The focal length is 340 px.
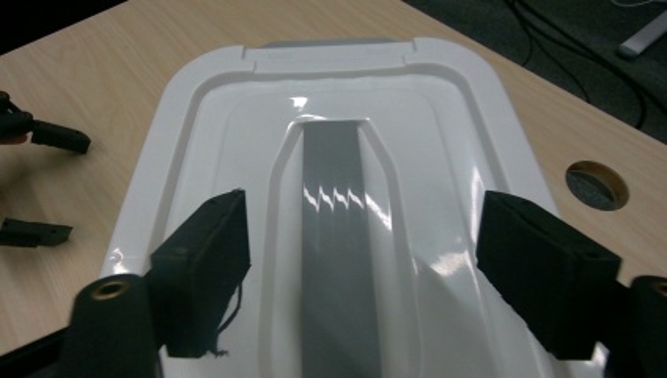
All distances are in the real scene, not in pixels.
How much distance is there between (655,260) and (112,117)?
49.0cm

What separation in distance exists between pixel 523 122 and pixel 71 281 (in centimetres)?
41.1

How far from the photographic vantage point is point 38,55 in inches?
15.58

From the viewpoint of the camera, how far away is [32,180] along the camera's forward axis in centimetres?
30.6

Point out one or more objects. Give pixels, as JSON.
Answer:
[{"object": "grey handle strip", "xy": [334, 260]}]

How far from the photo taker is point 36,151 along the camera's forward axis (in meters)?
0.32

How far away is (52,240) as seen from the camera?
0.849 ft

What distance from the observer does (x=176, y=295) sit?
66 mm

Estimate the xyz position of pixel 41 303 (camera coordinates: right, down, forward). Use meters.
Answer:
(-0.214, 0.084, 0.250)

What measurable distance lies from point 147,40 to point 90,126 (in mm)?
134

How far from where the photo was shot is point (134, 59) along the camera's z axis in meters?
0.39

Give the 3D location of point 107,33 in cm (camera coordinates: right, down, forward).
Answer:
(-27.4, -18.8, 41.2)

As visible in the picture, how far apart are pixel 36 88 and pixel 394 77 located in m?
0.39

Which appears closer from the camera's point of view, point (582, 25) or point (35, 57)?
point (35, 57)

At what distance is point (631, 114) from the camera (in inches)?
45.26

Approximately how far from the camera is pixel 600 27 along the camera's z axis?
54.32 inches

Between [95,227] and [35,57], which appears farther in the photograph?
[35,57]
